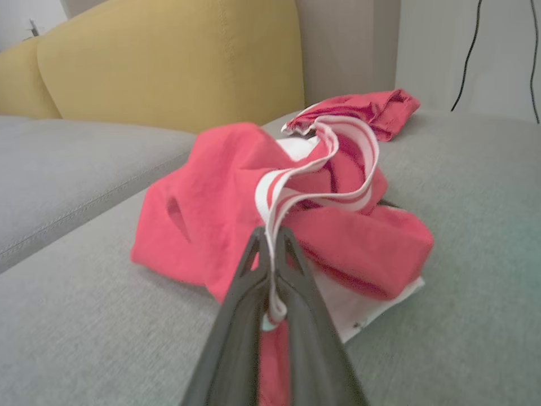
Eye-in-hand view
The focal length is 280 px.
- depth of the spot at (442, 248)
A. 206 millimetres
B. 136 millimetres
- A.
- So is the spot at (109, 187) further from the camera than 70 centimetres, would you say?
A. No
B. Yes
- A.
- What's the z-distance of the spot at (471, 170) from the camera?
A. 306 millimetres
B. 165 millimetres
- A.
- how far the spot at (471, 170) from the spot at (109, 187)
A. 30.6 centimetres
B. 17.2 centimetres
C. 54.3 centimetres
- C.
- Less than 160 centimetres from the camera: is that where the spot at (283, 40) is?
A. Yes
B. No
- A.
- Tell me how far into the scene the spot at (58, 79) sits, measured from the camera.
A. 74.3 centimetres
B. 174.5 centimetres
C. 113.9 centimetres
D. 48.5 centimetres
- C.
